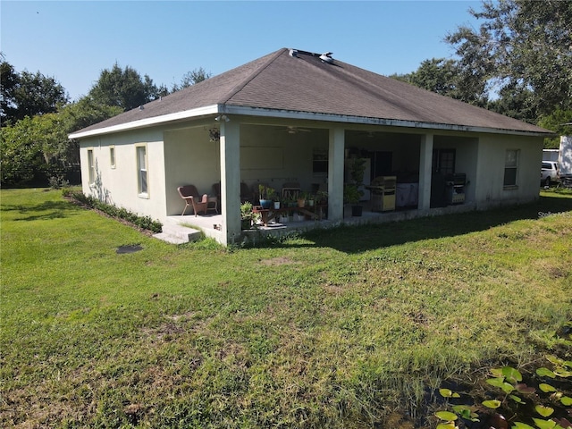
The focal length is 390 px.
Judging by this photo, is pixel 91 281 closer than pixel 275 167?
Yes

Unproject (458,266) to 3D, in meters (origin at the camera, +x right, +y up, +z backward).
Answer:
(2.94, -0.89, -6.60)

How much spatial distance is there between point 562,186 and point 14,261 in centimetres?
2552

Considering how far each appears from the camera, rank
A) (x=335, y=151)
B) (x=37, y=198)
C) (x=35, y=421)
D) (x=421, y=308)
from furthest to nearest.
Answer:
(x=37, y=198) → (x=335, y=151) → (x=421, y=308) → (x=35, y=421)

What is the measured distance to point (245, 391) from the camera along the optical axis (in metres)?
3.17

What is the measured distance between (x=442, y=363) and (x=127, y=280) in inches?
176

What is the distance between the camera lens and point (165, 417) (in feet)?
9.34

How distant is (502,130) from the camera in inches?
480

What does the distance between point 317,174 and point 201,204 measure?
4.70 meters

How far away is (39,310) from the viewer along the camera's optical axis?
184 inches

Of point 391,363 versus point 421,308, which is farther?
point 421,308

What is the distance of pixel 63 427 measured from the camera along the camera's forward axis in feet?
8.95

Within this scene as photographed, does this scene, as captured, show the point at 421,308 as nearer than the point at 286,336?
No

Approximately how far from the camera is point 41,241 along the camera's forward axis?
8.56 meters

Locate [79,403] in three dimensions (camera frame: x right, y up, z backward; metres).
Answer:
(-1.60, -1.46, -2.98)

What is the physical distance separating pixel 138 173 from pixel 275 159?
407cm

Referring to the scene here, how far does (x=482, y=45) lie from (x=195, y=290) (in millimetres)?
22082

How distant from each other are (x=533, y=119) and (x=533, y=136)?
84.8 ft

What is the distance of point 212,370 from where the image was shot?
341cm

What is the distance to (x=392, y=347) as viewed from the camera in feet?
13.0

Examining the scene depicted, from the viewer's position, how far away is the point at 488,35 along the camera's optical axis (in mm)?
20812

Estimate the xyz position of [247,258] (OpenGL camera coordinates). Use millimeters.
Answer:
(-690, -785, -6855)

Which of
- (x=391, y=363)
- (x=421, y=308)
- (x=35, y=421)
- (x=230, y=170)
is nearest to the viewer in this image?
(x=35, y=421)
